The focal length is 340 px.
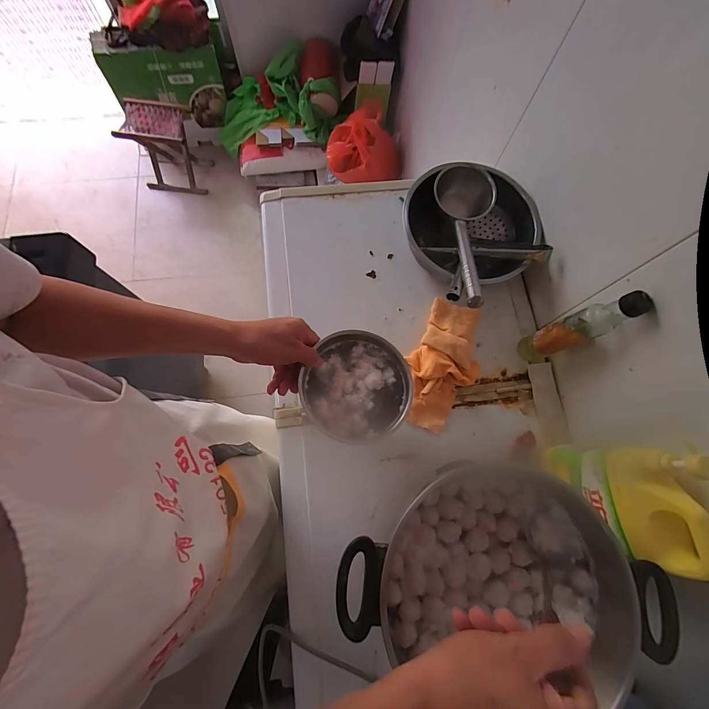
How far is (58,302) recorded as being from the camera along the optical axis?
14.43 inches

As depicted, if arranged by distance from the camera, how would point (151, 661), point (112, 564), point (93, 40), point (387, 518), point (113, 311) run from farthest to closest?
1. point (93, 40)
2. point (387, 518)
3. point (113, 311)
4. point (151, 661)
5. point (112, 564)

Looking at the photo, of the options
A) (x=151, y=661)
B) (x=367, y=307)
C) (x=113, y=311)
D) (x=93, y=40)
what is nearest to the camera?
(x=151, y=661)

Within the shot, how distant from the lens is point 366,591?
1.244 feet

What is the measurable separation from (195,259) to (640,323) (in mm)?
1751

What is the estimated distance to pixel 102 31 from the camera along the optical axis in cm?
144.8

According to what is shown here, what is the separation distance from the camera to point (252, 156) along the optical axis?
1.614 meters

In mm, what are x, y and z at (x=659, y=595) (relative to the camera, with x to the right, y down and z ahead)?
(369, 292, 406)

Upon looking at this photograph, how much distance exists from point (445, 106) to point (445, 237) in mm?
1032

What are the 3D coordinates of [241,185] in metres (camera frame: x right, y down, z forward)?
(-0.600, -0.895, 1.780)

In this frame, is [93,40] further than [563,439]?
Yes

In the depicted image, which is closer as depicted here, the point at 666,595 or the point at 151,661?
the point at 151,661

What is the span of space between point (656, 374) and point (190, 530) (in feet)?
1.977

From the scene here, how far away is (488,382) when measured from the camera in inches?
25.39

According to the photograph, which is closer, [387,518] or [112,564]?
[112,564]

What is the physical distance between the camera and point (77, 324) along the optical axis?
0.376m

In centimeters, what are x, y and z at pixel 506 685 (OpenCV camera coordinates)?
(10.1, 22.0, 22.3)

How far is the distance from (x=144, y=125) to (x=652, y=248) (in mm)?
1902

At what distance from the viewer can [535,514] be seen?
45.4 cm

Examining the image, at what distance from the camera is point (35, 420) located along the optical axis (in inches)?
6.85

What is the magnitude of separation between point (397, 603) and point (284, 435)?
306 mm

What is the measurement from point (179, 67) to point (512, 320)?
181.1 centimetres

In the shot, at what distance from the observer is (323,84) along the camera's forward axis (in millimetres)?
1459
